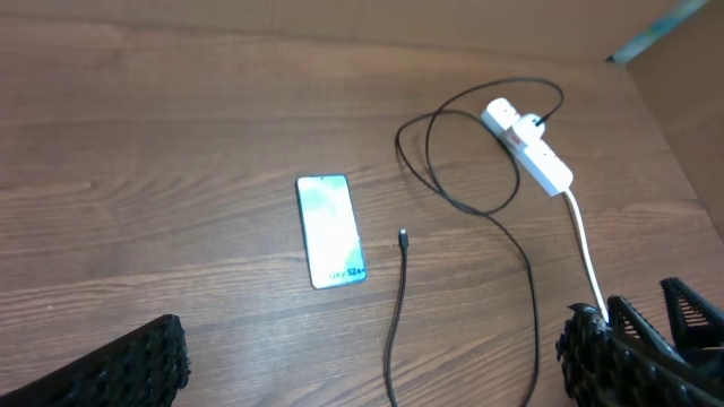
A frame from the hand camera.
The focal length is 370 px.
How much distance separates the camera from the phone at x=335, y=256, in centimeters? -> about 49.5cm
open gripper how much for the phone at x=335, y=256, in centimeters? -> about 7.4cm
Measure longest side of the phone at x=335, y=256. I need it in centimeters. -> about 15.9cm
